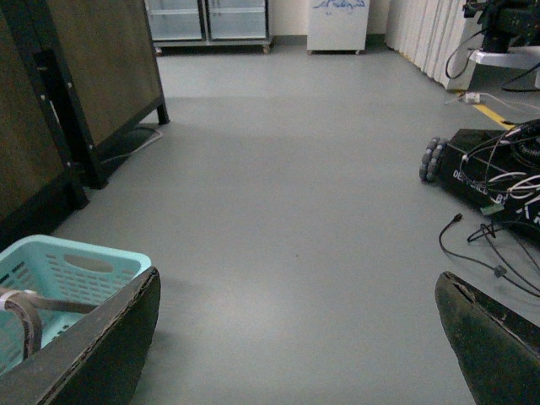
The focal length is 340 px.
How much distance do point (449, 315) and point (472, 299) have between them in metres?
0.011

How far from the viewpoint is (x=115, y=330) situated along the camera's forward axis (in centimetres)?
7.4

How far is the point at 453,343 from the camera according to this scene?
91 millimetres

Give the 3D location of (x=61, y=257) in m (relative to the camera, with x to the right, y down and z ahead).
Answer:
(-0.399, 0.098, 0.636)

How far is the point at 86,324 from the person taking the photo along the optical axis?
2.86 inches

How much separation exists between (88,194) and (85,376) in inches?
49.02

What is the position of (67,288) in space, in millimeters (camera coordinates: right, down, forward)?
(-411, 166, 676)

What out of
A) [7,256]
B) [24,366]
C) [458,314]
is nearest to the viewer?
[24,366]

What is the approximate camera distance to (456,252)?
0.885m

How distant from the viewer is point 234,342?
2.243 feet

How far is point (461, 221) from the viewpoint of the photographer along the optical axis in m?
1.002

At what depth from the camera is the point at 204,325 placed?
71.5cm

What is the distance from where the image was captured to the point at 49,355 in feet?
0.213

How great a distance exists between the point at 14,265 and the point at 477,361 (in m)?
0.738

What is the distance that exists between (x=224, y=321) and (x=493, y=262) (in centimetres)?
68.4

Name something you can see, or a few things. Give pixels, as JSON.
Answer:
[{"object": "black wheeled machine", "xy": [489, 169]}]

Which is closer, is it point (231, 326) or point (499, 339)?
point (499, 339)

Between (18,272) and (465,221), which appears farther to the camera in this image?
(465,221)
